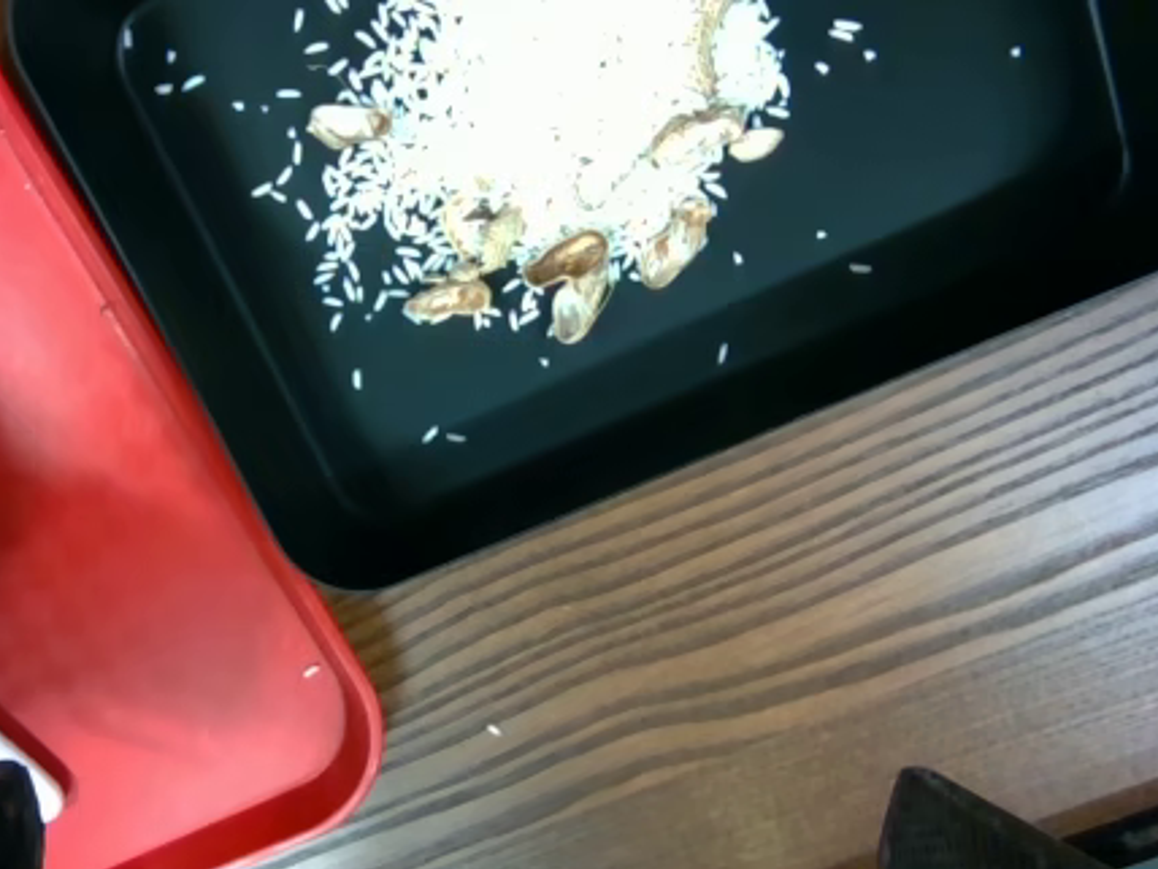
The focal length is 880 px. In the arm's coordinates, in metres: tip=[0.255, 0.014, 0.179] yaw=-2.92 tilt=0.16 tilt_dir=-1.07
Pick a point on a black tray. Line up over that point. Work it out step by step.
Black tray: pixel (1013, 177)
Going straight down, the gripper lands at: (489, 433)
Offset right in the image ≈ 0.146 m
Offset up in the image ≈ 0.077 m
Image right, in the arm's axes = (cos(yaw), sin(yaw)) = (cos(-2.92), sin(-2.92)) = (-0.976, -0.220)
Image up, in the arm's axes = (-sin(yaw), cos(yaw)) = (0.220, -0.976)
Move = offset right · image right + offset up · image up = 0.146 · (-0.976, -0.220) + 0.077 · (0.220, -0.976) = (-0.126, -0.107) m
Goal = tip + move = (0.255, 0.014) + (-0.126, -0.107) = (0.129, -0.093) m
Distance to move = √((-0.126)² + (-0.107)²) = 0.165 m
Lined up to begin with (within 0.02 m)? 0.165 ≥ 0.02, so no
